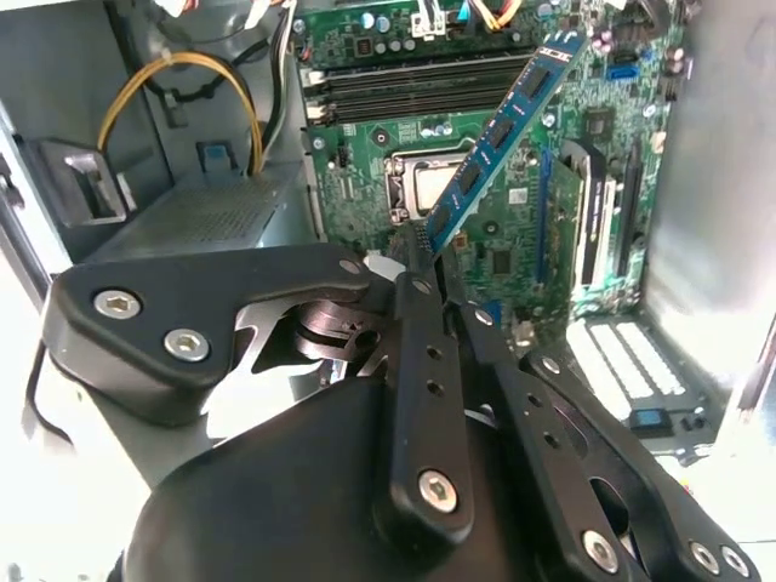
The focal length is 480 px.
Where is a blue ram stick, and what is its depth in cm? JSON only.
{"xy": [548, 67], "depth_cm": 14.4}
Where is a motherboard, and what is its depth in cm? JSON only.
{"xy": [405, 78], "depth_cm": 30.1}
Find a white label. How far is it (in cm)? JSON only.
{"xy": [518, 194], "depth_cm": 34.7}
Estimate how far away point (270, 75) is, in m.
0.315
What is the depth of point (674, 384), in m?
0.322
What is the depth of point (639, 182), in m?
0.335
